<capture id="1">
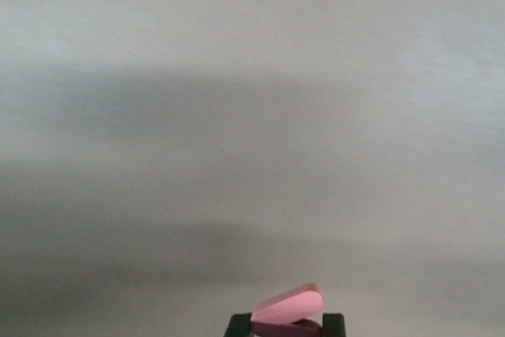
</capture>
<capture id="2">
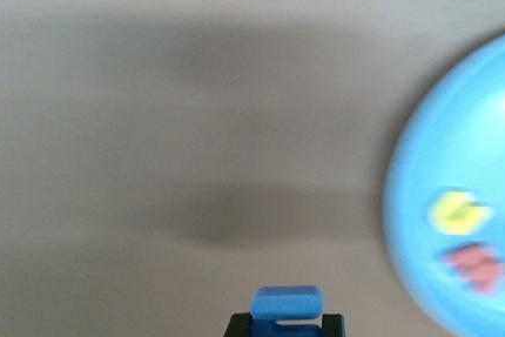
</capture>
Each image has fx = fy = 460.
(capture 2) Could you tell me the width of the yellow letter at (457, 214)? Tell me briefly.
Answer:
0.028 m, roughly.
